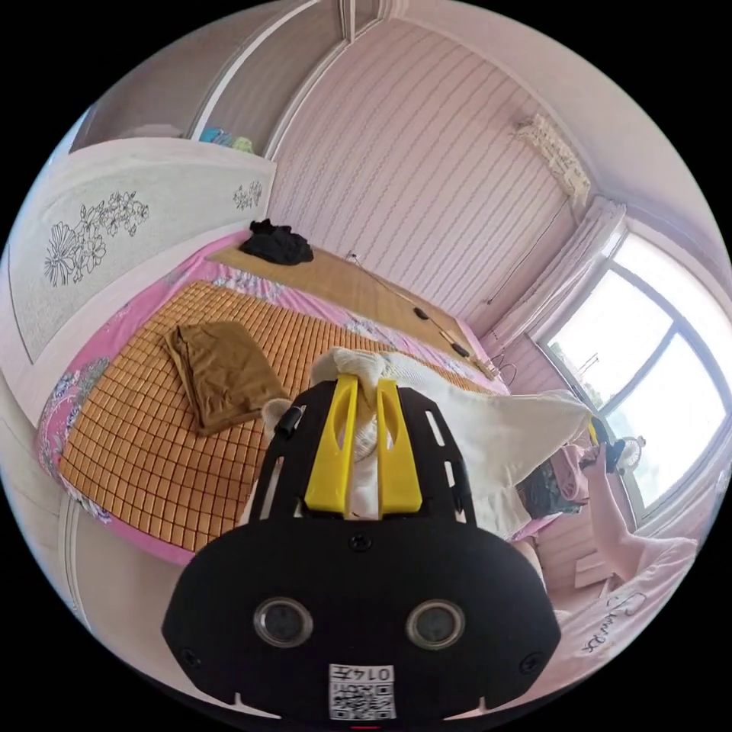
Depth reading at point (358, 227)? (Unit: centimeters) Answer in JSON. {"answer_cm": 151}
Kindly provide the distance between point (518, 340) and point (358, 227). (Unit: centimeters) Answer in JSON. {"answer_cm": 205}
Check: point (284, 257) nearer than 150 cm to camera? Answer in JSON. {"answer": true}
In terms of distance to the camera, which is greater: point (277, 497) or point (518, 340)? Answer in JSON. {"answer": "point (518, 340)"}
Depth reading at point (393, 197)? (Unit: centimeters) Answer in JSON. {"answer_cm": 134}
